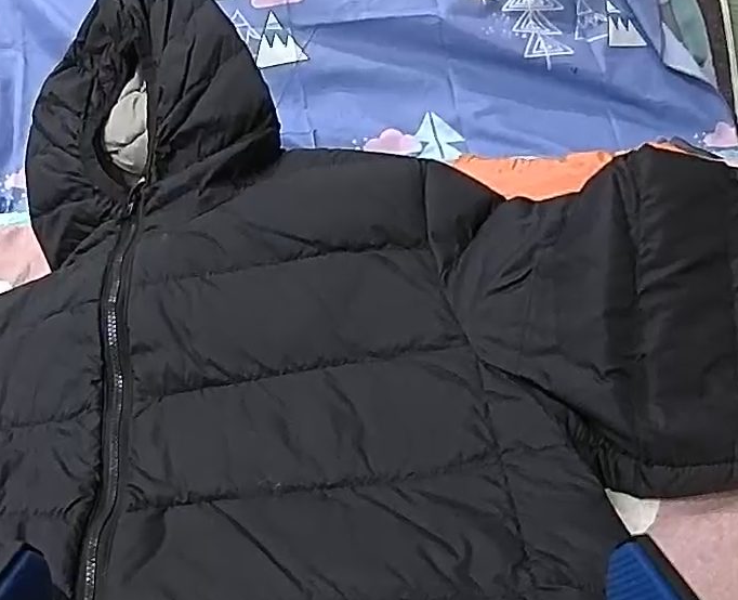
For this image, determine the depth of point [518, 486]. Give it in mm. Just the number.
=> 265
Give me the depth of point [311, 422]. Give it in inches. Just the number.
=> 12.3
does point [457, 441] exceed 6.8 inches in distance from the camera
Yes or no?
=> Yes
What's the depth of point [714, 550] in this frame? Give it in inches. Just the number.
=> 9.9
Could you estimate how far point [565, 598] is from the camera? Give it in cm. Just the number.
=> 21.5
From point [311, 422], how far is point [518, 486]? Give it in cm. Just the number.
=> 10.4
